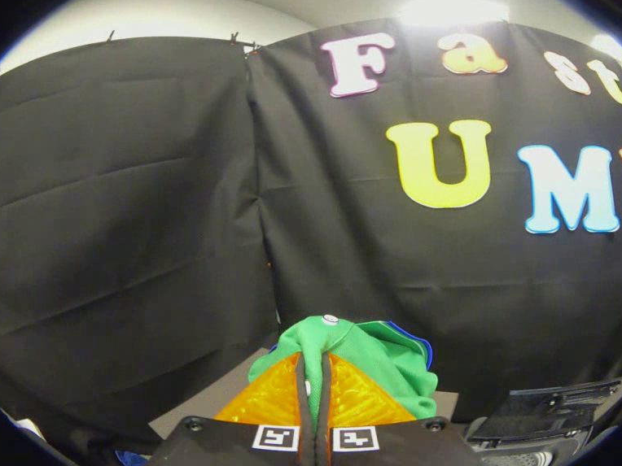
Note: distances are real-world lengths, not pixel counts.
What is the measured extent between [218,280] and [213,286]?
0.095ft

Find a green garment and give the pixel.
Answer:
(383, 356)

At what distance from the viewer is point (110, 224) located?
56.3cm

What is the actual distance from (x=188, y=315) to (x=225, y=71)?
1.020m

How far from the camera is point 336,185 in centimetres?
84.6

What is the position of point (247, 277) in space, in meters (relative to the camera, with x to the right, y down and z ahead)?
(-0.219, 0.173, 0.879)

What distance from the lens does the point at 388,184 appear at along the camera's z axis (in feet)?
2.567

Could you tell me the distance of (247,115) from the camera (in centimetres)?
90.3

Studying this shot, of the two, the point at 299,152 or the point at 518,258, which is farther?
the point at 299,152

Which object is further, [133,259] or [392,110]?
[392,110]

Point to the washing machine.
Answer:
(547,425)

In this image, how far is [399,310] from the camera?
2.718 ft

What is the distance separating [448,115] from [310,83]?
488 millimetres

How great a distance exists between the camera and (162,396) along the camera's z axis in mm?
604

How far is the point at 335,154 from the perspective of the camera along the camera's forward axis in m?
0.831

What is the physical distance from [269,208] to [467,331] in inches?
33.07

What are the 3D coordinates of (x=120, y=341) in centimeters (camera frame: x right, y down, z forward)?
(-54.7, 33.9, 54.8)

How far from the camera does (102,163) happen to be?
53.7 cm

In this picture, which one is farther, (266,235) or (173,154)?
(266,235)
